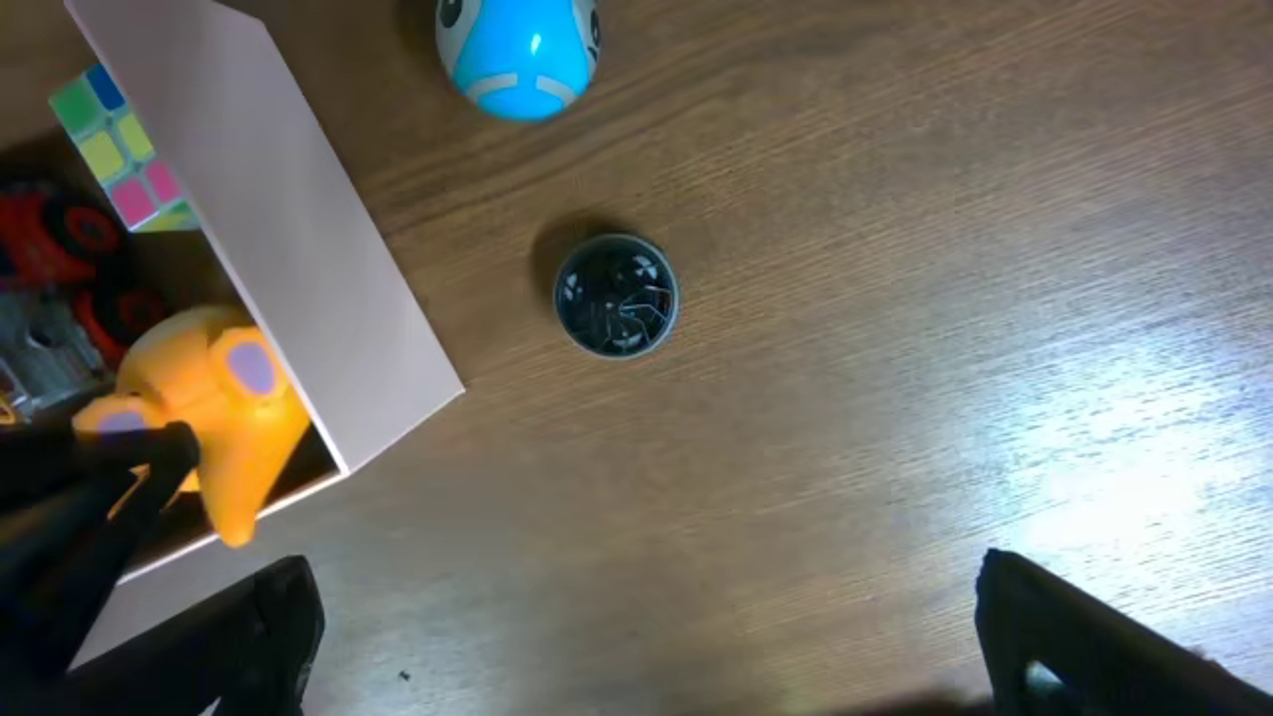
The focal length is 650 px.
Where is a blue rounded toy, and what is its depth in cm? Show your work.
Pixel: (520, 46)
Endpoints: (442, 60), (595, 60)
Span in the image = 595 - 442 = 153 px
True span ≈ 5.5 cm
Depth = focal length · true span / span in the image = 650 · 5.5 / 153 = 23.4 cm
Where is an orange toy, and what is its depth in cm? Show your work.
Pixel: (201, 370)
Endpoints: (131, 349), (283, 465)
Span in the image = √((283 - 131)² + (465 - 349)²) = 191 px
True span ≈ 6.2 cm
Depth = focal length · true span / span in the image = 650 · 6.2 / 191 = 21.1 cm
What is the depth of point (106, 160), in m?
0.246
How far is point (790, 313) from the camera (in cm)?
28.4
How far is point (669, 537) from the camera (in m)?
0.316
